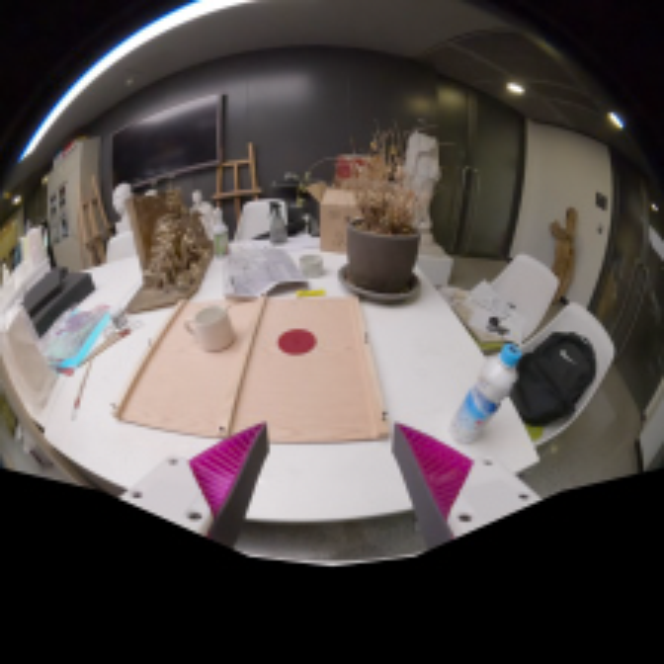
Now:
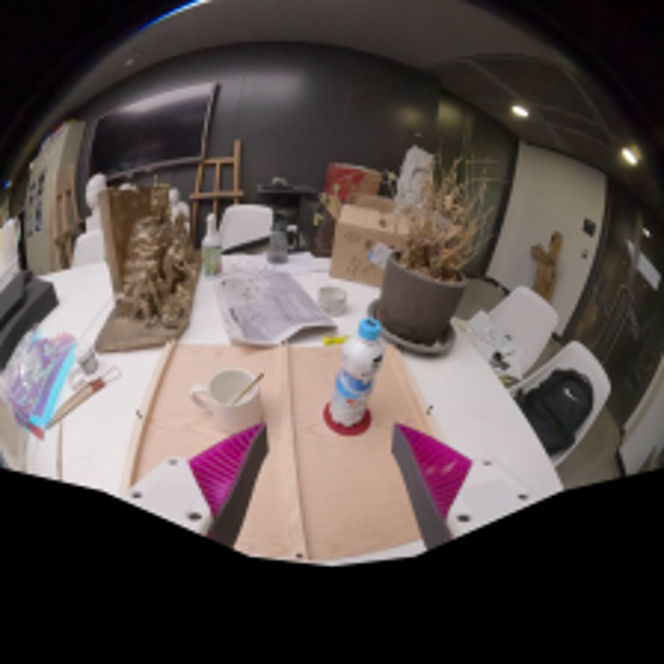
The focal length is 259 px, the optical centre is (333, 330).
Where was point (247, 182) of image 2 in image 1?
[264, 179]
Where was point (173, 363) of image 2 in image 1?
[181, 314]
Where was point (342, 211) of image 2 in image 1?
[324, 195]
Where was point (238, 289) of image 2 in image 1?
[240, 263]
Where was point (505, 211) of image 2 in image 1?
[521, 191]
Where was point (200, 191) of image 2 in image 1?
[221, 191]
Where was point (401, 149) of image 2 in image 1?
[404, 136]
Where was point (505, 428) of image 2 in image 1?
[456, 366]
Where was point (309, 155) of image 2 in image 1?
[319, 150]
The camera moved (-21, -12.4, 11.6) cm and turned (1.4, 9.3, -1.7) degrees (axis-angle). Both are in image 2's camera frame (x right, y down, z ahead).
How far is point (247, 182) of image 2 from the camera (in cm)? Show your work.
Same point in image 1: (264, 179)
Lens distortion: too large to triangulate
Depth by eye ≈ 202.8 cm
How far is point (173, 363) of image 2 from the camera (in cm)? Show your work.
Same point in image 1: (181, 314)
Lens distortion: too large to triangulate
Depth by eye ≈ 49.4 cm
